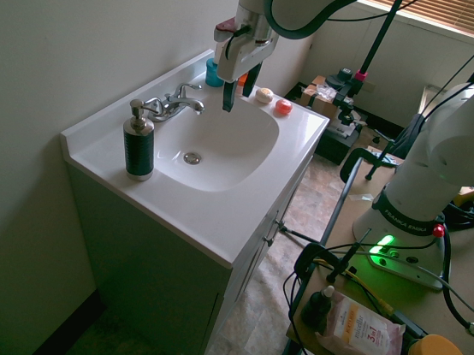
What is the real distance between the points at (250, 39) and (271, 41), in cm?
11.6
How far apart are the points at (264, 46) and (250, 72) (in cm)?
7.7
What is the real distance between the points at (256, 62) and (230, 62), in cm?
10.9
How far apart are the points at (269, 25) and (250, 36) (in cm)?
10.2
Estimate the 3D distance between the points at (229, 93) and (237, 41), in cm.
12.4
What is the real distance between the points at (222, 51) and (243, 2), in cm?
9.6
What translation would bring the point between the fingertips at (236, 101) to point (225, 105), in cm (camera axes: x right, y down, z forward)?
-2.7, 1.5, -3.7
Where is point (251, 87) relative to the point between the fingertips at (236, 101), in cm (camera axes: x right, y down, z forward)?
3.5, -3.4, 0.8
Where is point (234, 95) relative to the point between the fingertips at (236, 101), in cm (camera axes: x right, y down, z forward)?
-1.0, -0.4, -6.3
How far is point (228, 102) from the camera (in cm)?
74.4
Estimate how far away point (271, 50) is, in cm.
76.4
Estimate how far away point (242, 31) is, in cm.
63.1
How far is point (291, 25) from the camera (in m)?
0.51
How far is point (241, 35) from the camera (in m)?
0.63
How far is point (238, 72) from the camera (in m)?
0.67
